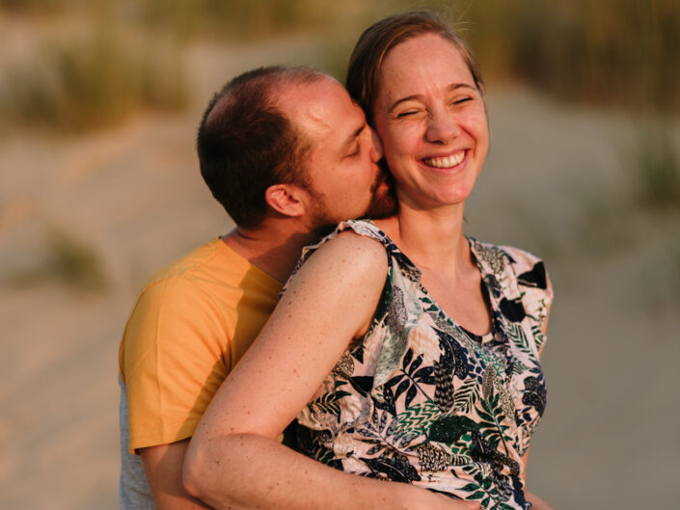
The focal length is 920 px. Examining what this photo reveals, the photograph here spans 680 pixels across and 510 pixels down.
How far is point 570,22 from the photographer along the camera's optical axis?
8.73 meters

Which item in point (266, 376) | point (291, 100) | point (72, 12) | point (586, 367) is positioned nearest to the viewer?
point (266, 376)

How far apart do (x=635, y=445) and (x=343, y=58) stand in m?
4.40

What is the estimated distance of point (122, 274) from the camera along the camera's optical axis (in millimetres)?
7965

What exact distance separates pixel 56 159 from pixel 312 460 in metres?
7.54

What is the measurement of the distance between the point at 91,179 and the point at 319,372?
7.19 metres

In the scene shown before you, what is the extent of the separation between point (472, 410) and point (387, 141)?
84 cm

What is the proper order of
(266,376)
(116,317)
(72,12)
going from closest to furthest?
1. (266,376)
2. (116,317)
3. (72,12)

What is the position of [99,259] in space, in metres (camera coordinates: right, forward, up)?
(-2.05, 7.91, -0.04)

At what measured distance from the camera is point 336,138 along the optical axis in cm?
278

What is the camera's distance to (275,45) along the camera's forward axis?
1058 centimetres

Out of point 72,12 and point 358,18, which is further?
point 72,12

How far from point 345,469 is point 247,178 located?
3.01 feet

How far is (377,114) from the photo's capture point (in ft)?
9.25

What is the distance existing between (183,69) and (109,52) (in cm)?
86

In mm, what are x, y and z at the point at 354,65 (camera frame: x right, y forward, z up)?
(45, 2896, 595)

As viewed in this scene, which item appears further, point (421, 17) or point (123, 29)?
point (123, 29)

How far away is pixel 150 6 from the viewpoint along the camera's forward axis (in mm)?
11453

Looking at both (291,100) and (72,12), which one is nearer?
(291,100)

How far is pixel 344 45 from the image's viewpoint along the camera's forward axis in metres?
8.56

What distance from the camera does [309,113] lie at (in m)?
2.75

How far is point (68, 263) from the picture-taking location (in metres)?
7.89

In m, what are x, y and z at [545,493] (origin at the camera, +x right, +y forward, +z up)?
(1.19, 5.36, -1.38)
